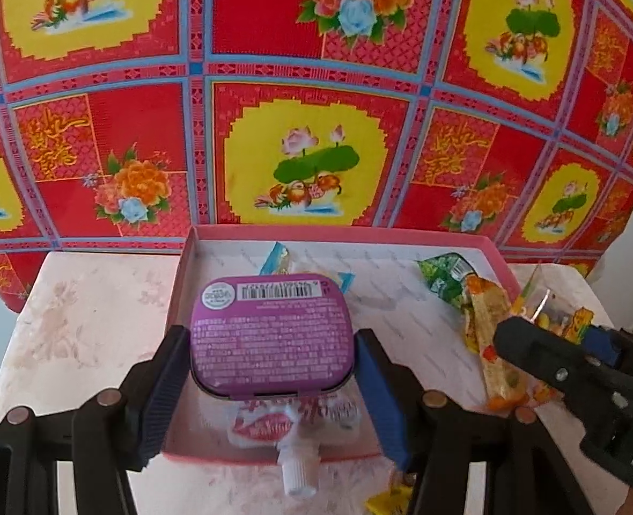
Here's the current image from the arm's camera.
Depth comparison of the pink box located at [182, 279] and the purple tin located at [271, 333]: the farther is the pink box.
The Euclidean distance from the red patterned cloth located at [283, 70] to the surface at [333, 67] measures 3.1 cm.
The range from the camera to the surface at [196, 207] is 23.2 cm.
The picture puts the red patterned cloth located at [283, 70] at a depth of 17.2 cm.
